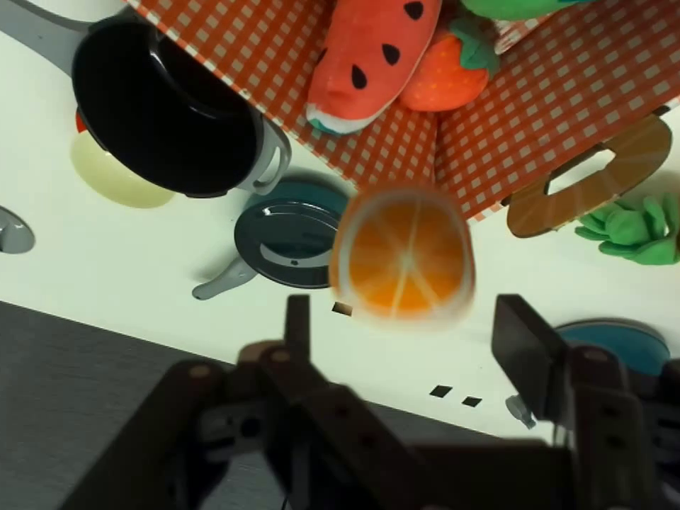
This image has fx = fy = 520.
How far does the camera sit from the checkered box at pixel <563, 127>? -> Roughly 276 millimetres.
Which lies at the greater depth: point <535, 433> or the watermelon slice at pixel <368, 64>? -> Point <535, 433>.
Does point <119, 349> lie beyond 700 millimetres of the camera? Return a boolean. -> True
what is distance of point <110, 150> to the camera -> Roughly 323 millimetres.
